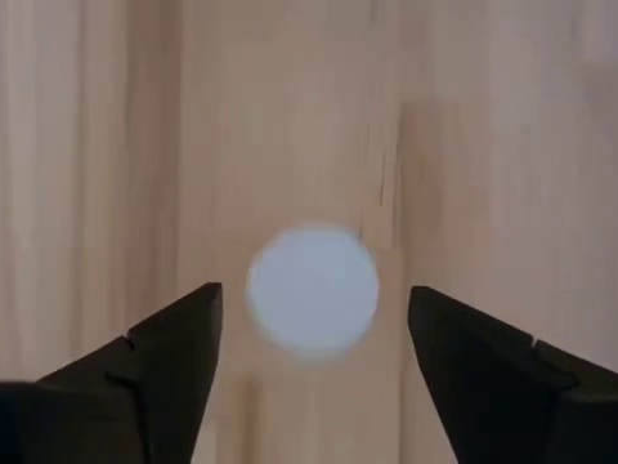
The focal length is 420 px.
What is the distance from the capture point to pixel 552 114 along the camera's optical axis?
0.214 m

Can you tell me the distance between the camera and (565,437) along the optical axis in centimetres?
5.8

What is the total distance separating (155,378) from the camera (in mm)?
63

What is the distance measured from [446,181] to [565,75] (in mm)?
81

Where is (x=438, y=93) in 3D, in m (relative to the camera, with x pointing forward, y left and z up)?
(0.210, -0.064, 0.068)

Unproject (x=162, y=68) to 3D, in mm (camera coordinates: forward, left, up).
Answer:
(199, 71, 79)

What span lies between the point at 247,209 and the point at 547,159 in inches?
5.98

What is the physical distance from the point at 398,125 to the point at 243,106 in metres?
0.076

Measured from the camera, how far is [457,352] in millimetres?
85

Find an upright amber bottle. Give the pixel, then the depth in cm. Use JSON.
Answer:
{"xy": [313, 289], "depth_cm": 13.8}

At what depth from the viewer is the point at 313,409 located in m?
0.206

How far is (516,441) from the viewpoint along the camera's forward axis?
2.68 inches

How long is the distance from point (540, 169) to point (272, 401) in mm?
177

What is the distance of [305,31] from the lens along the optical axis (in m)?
0.204

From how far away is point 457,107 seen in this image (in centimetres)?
21.1
